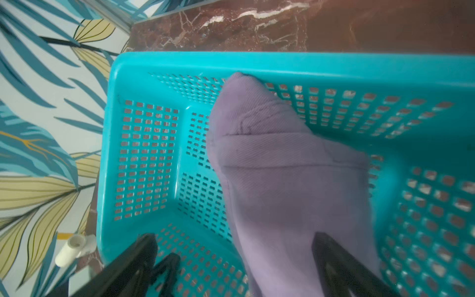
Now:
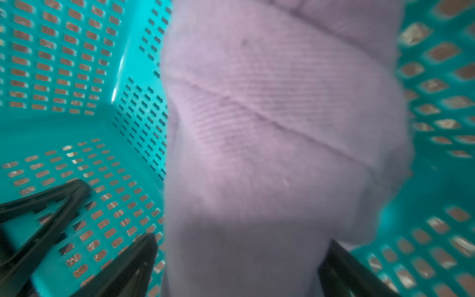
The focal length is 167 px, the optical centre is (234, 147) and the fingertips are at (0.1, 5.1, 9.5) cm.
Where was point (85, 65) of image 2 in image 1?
[153, 176]
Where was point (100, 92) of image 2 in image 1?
[167, 190]
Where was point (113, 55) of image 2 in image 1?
[173, 163]
